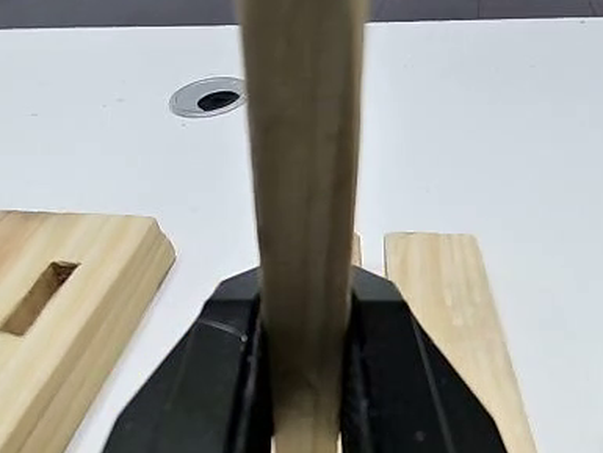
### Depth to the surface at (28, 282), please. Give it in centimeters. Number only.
17.1

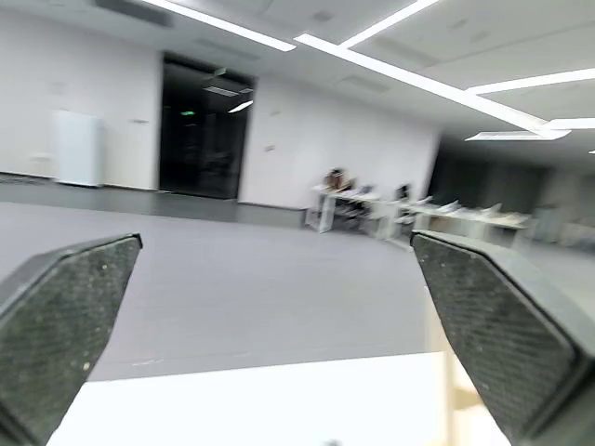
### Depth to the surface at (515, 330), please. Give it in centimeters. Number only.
6.7

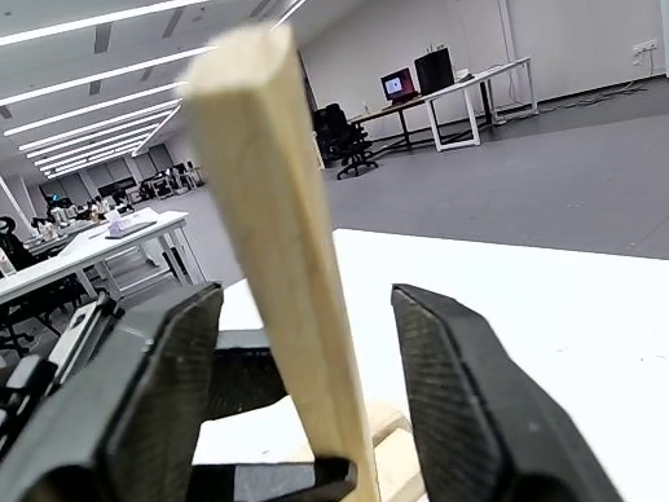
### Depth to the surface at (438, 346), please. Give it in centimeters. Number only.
7.2

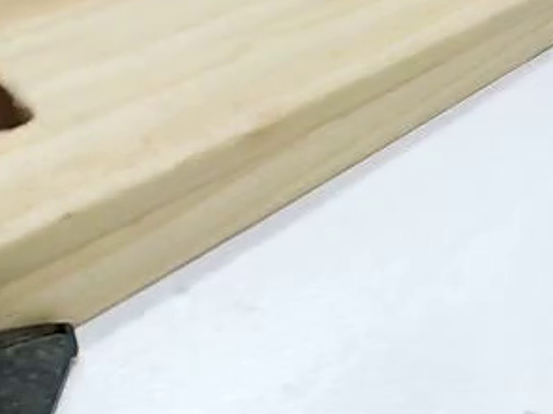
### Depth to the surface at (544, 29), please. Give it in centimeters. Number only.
18.6

